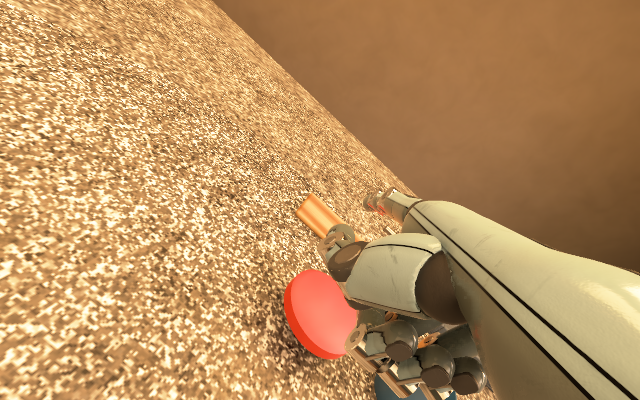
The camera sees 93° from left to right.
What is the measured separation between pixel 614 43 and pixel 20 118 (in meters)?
4.128

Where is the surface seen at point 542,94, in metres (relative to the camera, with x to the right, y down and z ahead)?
(2.247, -1.066, 3.092)

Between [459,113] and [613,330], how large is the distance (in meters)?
3.748

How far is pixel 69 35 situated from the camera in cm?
47.3

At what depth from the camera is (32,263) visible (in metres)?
0.253

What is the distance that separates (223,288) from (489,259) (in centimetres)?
32.9

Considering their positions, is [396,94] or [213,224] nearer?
[213,224]

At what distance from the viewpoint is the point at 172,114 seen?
0.512 meters

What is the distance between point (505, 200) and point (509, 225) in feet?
1.094

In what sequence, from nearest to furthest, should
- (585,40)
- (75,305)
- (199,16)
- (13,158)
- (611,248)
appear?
(75,305)
(13,158)
(199,16)
(585,40)
(611,248)

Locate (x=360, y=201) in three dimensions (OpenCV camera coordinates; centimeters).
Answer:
(10.5, 0.4, 79.4)

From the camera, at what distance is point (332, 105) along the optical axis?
12.064ft

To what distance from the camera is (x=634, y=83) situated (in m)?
2.873

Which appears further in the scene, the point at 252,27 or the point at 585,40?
the point at 252,27

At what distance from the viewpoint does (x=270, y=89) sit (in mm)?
905

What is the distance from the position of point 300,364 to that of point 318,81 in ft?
11.889

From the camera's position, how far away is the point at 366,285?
0.121 meters

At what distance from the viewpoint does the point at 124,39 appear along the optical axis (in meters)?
0.567

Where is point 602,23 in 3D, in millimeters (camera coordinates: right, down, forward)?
(2558, -1598, 2772)

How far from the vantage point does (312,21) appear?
3.385 m

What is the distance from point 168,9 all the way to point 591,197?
4.226m

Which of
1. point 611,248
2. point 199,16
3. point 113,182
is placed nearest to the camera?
point 113,182

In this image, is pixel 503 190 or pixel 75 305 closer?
pixel 75 305
